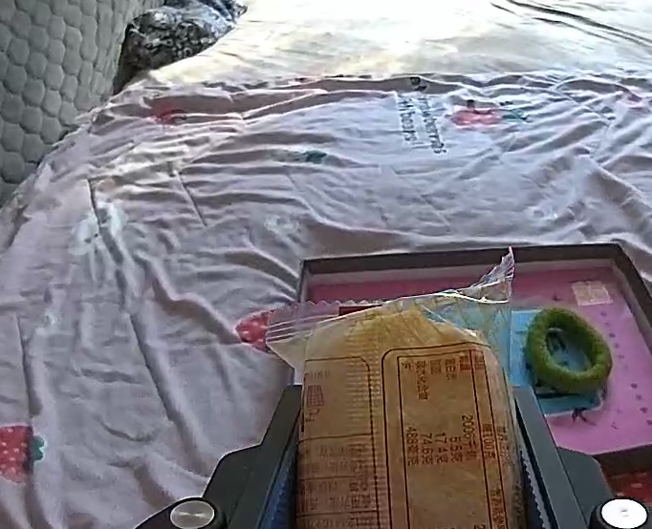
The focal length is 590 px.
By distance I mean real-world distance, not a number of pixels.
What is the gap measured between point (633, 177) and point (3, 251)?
2.470 feet

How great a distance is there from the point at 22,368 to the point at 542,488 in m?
0.514

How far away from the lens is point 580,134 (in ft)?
2.406

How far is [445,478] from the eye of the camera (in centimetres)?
9.0

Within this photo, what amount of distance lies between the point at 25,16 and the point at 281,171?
22.55 inches

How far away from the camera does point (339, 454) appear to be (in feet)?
0.315

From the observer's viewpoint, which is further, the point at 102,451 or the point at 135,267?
the point at 135,267

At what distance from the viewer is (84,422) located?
44.3 centimetres

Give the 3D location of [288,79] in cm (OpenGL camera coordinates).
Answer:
(-6.9, 30.9, -96.2)

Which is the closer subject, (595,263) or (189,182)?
(595,263)

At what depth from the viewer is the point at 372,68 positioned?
1.013 m

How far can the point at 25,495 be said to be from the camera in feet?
1.252

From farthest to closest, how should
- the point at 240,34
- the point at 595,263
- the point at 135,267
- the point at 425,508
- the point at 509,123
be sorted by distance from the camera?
1. the point at 240,34
2. the point at 509,123
3. the point at 135,267
4. the point at 595,263
5. the point at 425,508

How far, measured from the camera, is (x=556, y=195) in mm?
621

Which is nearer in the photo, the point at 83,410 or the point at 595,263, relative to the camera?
the point at 83,410

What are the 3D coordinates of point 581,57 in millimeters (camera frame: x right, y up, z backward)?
(489, 407, -1023)

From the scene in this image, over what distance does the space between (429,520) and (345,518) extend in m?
0.014

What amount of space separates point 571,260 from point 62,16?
964 mm

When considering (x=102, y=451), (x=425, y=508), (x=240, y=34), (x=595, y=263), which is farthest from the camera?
(x=240, y=34)

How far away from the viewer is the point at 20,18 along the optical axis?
83.4 centimetres

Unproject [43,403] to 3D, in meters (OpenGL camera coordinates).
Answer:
(-0.245, -0.118, -0.456)

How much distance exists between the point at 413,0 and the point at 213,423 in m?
1.295

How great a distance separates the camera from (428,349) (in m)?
0.104
